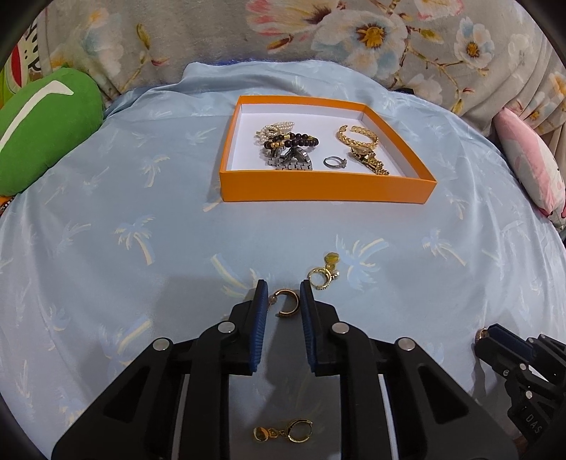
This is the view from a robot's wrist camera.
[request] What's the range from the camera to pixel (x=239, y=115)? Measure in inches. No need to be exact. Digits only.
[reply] 11
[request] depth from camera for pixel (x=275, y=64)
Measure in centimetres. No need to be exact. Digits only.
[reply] 34
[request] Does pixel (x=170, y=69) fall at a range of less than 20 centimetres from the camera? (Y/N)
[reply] N
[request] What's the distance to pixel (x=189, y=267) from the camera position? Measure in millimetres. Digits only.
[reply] 135
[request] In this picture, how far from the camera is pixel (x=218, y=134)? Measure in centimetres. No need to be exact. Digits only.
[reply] 26
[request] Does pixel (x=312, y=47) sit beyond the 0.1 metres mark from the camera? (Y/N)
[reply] Y
